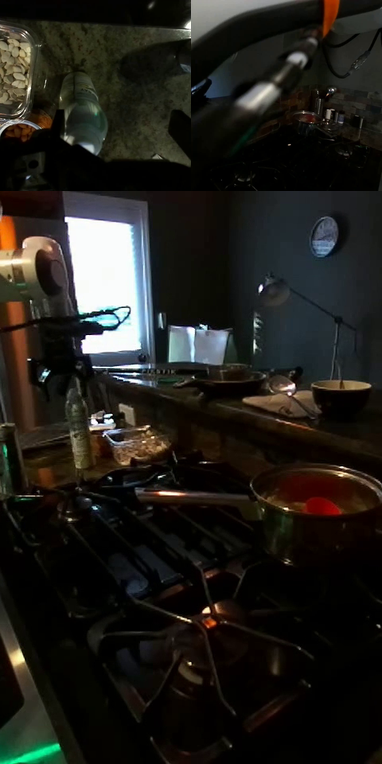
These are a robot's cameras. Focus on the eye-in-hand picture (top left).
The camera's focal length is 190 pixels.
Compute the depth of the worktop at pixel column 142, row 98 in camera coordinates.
357 millimetres

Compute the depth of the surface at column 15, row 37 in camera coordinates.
281 millimetres

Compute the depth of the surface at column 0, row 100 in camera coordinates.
287 millimetres

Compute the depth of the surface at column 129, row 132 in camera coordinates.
372 millimetres

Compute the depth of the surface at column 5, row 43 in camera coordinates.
279 millimetres

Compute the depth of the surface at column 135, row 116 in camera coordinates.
365 millimetres

